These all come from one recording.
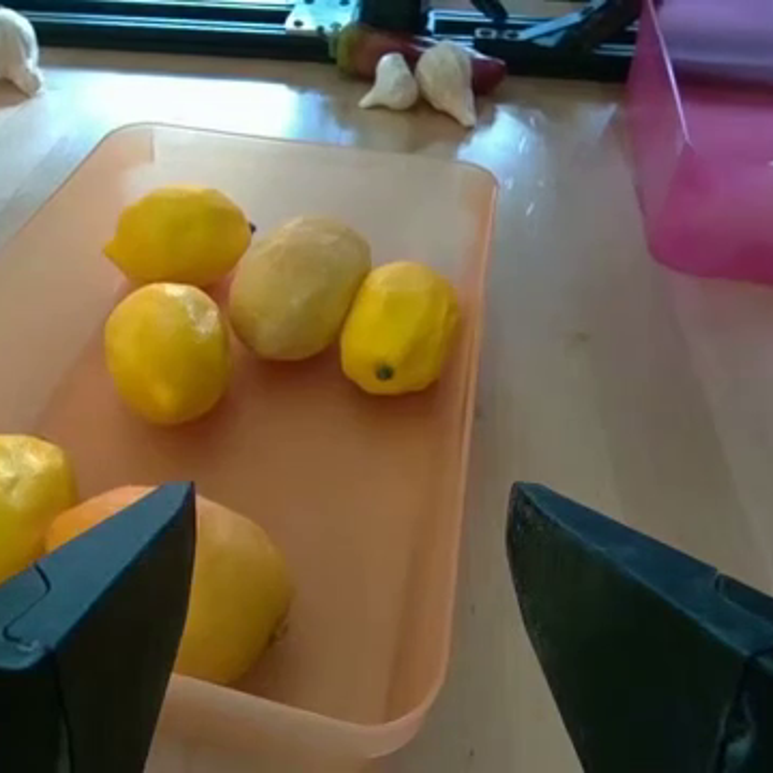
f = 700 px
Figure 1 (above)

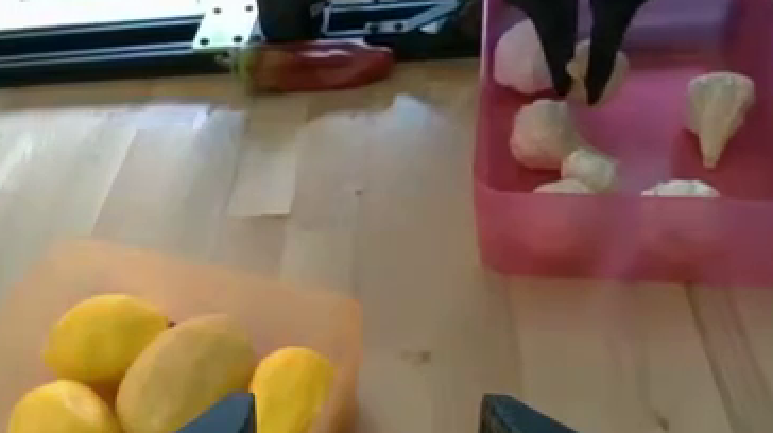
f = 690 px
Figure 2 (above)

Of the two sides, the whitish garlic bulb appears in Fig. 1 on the left.
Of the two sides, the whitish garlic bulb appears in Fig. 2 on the right.
